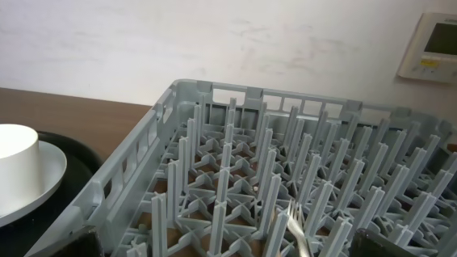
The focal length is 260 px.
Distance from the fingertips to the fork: 232 millimetres.
